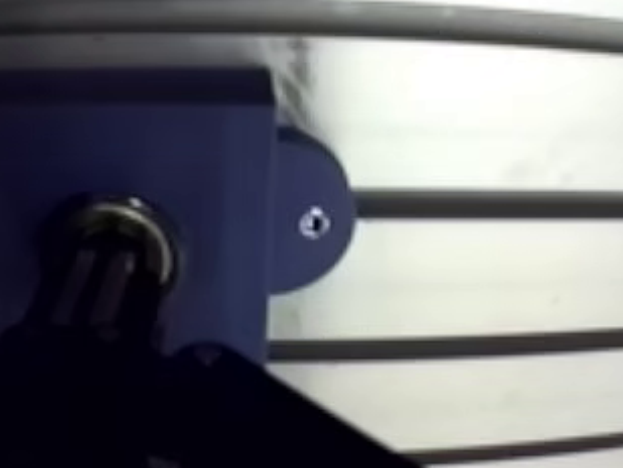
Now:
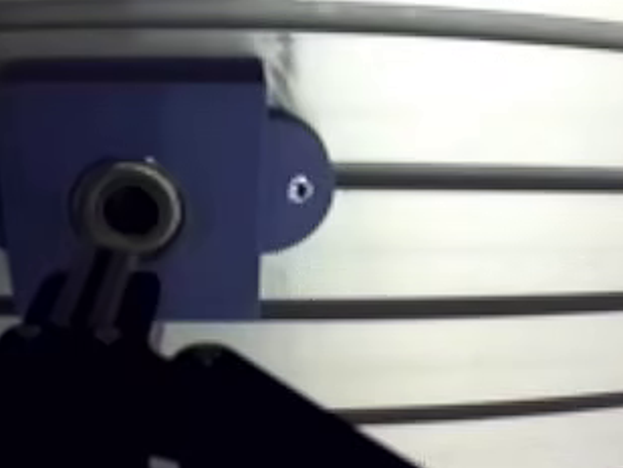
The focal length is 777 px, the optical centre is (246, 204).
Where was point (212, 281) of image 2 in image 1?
[216, 324]
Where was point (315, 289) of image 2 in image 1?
[330, 329]
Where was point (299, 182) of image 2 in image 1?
[314, 215]
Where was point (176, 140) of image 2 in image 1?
[168, 167]
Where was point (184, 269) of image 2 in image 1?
[183, 313]
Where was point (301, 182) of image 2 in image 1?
[316, 215]
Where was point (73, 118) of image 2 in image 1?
[45, 141]
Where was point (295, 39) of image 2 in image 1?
[309, 45]
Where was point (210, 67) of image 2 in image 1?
[209, 79]
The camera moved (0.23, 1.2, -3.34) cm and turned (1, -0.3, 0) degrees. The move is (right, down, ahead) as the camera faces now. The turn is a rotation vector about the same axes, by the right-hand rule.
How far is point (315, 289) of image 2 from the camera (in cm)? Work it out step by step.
In image 1: (330, 329)
Lens distortion: small
Corrected for the turn = (330, 329) rotated by (-1, 0.3, 0) degrees = (334, 343)
Disparity in y = 343 - 289 = 54 px
Pixels from centre = 343 - 204 = 139 px
Depth = (focal length · move down - pixels from centre · move ahead) / disparity = (777 · 1.2 - 139 · (-3.34)) / 54 = (932.4 - (-464.26)) / 54 = 1396.66 / 54 = 25.9 cm
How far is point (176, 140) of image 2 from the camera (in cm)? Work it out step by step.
In image 1: (168, 167)
Lens distortion: small
Corrected for the turn = (168, 167) rotated by (-1, 0.3, 0) degrees = (172, 181)
Disparity in y = 181 - 140 = 41 px
Pixels from centre = 181 - 204 = -23 px
Depth = (focal length · move down - pixels from centre · move ahead) / disparity = (777 · 1.2 - (-23) · (-3.34)) / 41 = (932.4 - 76.82) / 41 = 855.58 / 41 = 20.9 cm
